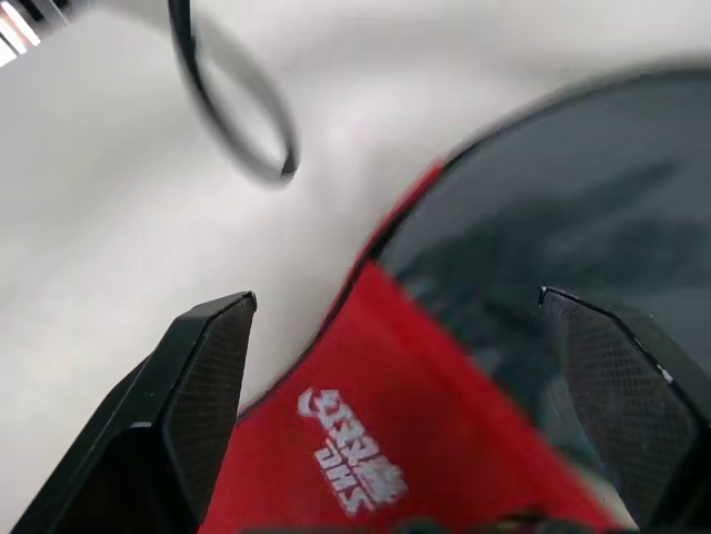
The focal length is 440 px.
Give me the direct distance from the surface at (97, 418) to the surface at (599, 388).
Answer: 0.086 meters.
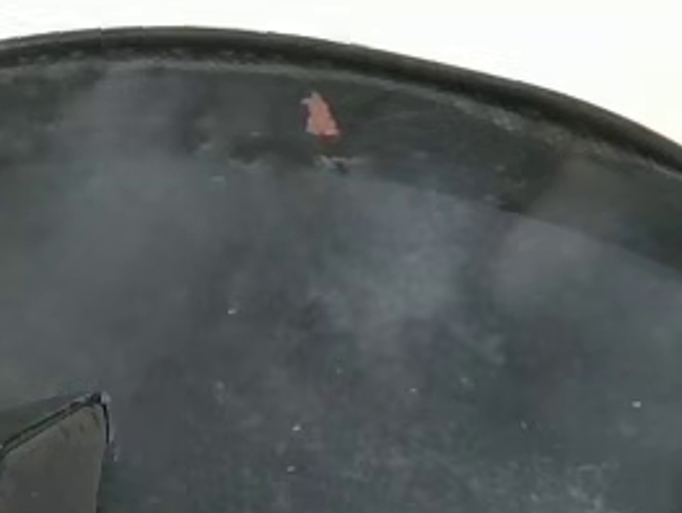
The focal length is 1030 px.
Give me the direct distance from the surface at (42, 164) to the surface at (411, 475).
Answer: 0.070 meters.
